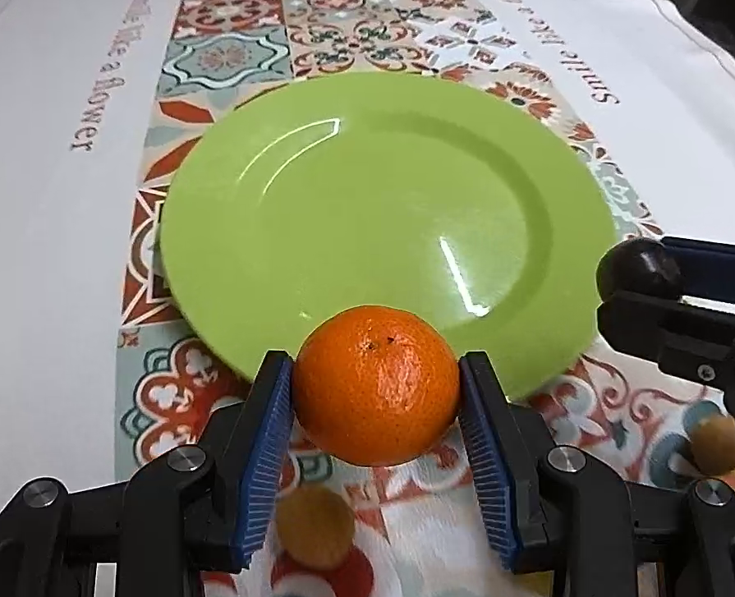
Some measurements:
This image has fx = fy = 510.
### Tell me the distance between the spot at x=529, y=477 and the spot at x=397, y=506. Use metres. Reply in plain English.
distance from the spot at x=529, y=477 to the spot at x=397, y=506 is roughly 0.105 metres

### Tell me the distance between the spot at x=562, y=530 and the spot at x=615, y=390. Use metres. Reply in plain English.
distance from the spot at x=562, y=530 to the spot at x=615, y=390 is roughly 0.152 metres

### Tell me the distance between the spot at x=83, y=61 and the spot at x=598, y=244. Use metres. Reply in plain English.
distance from the spot at x=83, y=61 to the spot at x=598, y=244 is roughly 0.407 metres

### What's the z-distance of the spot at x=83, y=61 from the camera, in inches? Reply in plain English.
The estimated depth of the spot at x=83, y=61 from the camera is 13.4 inches.

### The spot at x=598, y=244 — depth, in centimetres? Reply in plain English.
The spot at x=598, y=244 has a depth from the camera of 22.1 centimetres.

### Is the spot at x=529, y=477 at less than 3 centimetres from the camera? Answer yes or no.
no

